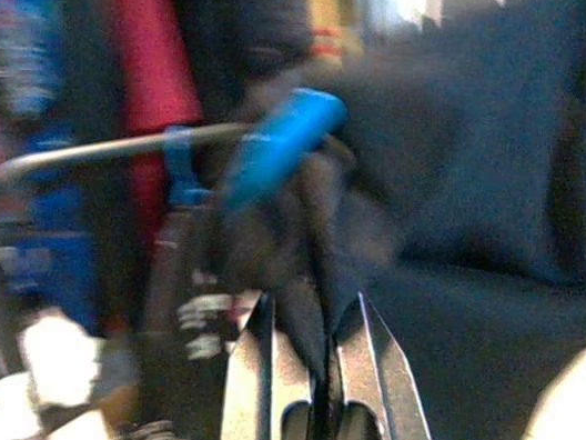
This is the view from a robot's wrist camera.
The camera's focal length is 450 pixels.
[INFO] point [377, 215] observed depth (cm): 10.2
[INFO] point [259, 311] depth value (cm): 8.0
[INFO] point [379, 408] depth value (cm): 6.8
